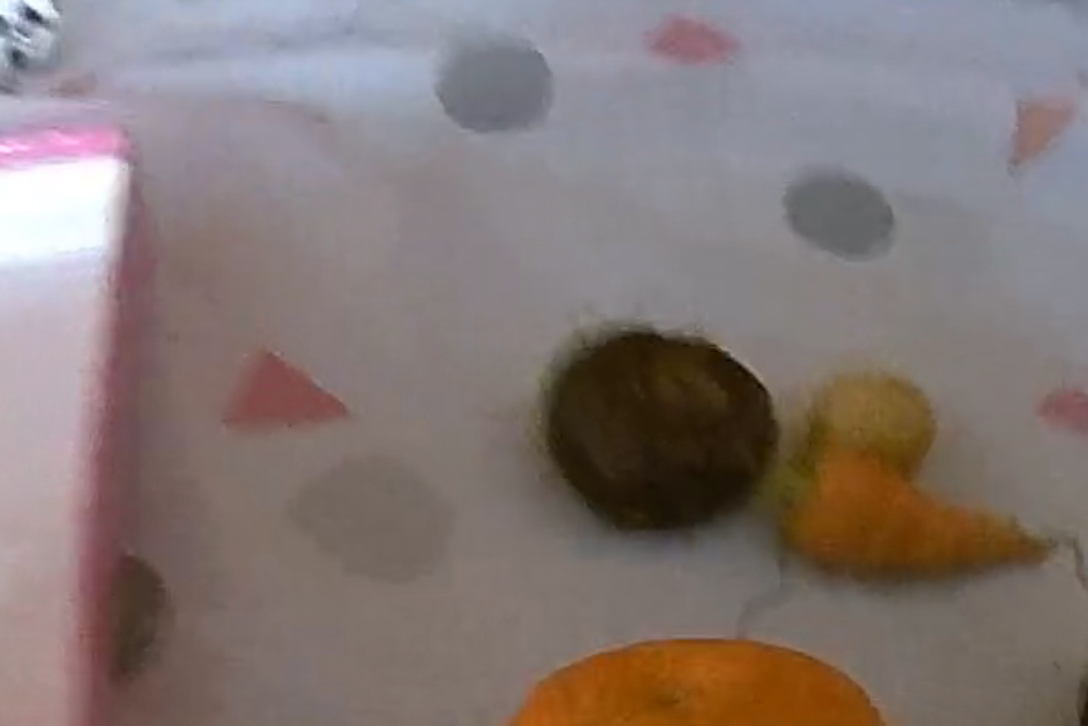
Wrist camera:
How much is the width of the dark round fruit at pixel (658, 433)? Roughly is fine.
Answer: That'd be about 43 millimeters.
